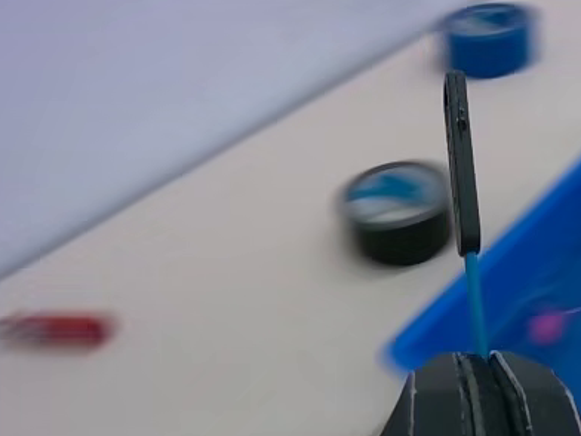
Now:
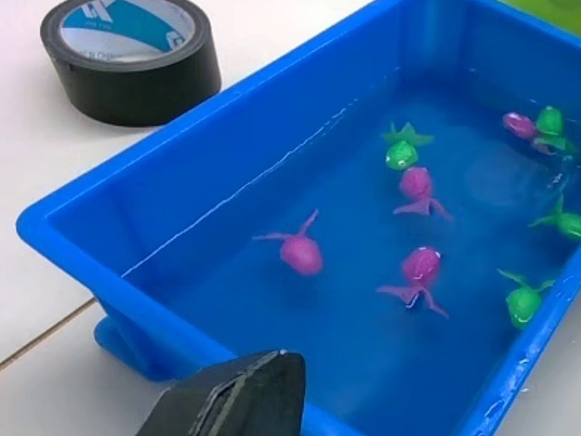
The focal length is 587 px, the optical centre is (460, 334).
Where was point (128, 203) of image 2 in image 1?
[439, 326]
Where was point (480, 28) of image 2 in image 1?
out of view
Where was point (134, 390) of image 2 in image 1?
out of view
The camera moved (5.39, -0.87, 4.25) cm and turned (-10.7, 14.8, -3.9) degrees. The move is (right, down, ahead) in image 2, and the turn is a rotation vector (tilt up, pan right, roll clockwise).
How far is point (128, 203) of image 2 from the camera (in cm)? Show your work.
Same point in image 1: (439, 326)
Lens distortion: small
Without the rotation = (439, 326) rotated by (10.7, -14.8, 3.9) degrees = (284, 204)
Disparity in x = 284 - 128 = 156 px
Pixels from centre = 284 - 460 = -176 px
Depth = (focal length × move right - pixels from centre × move ahead) / disparity = (587 × 5.39 - (-176) × 4.25) / 156 = (3163.93 - (-748)) / 156 = 3911.93 / 156 = 25.1 cm
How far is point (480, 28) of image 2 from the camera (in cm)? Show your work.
Same point in image 1: out of view, so can't triangulate
Depth ≈ 37.2 cm
